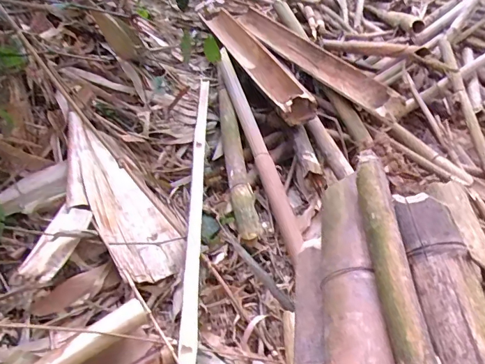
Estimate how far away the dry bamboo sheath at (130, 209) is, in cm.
84.9
